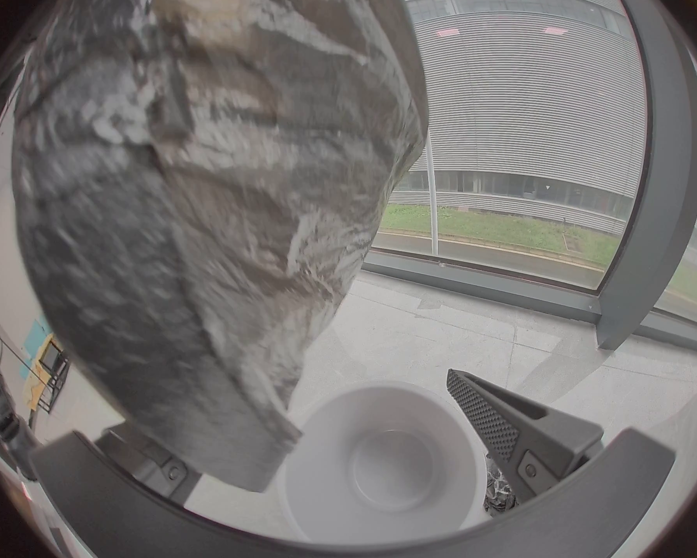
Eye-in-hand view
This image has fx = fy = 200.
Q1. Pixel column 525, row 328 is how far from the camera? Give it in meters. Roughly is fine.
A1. 0.41 m, roughly.

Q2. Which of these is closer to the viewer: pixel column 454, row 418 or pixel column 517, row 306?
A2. Pixel column 454, row 418 sits closer.

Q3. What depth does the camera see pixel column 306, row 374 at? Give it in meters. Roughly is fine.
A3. Looks like 0.52 m.

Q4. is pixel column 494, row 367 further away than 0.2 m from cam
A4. yes

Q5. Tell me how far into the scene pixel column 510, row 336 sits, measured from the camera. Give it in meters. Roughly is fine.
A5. That's 0.41 m.

